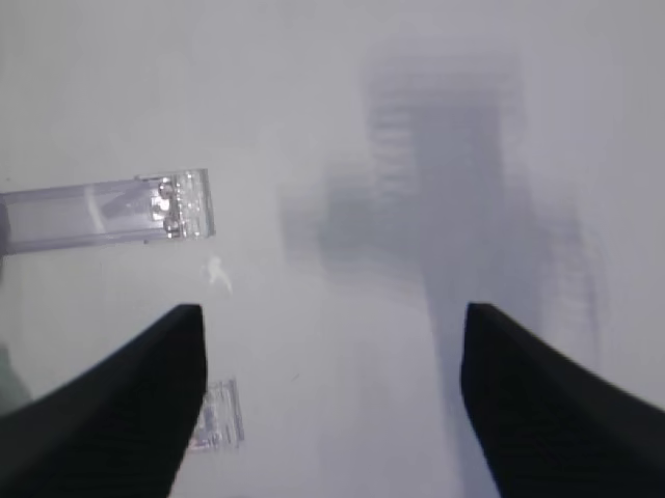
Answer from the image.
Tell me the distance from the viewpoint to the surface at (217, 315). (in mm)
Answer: 291
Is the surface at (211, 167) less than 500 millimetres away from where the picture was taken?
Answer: yes
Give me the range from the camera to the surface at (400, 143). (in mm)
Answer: 283
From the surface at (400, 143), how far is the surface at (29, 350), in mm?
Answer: 239
